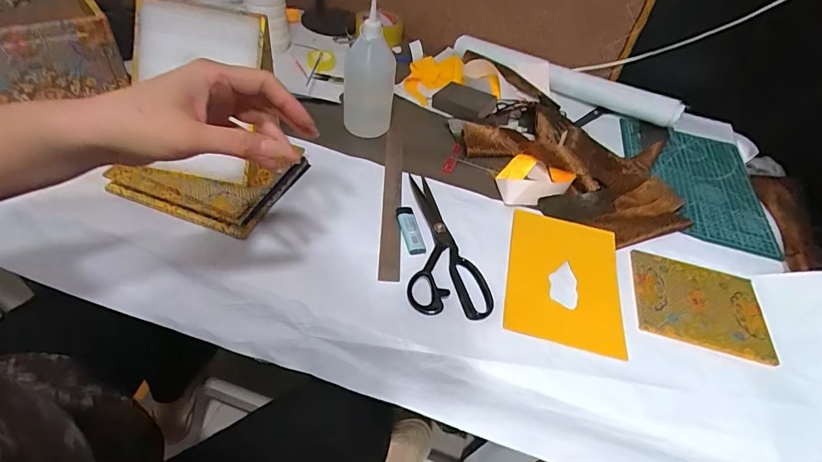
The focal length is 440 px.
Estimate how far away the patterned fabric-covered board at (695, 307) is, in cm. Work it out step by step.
Edges: (630, 253), (778, 364)
Actual span across the view ≈ 23.6 cm
Span in pixels = √((778 − 630)² + (364 − 253)²) = 185 px
Distance from the camera = focal length × actual span ÷ span in pixels = 440 × 23.6 ÷ 185 = 56.1 cm
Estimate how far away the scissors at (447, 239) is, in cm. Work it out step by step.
Edges: (409, 174), (491, 312)
Actual span across the view ≈ 21.3 cm
Span in pixels = √((491 − 409)² + (312 − 174)²) = 161 px
Distance from the camera = focal length × actual span ÷ span in pixels = 440 × 21.3 ÷ 161 = 58.2 cm
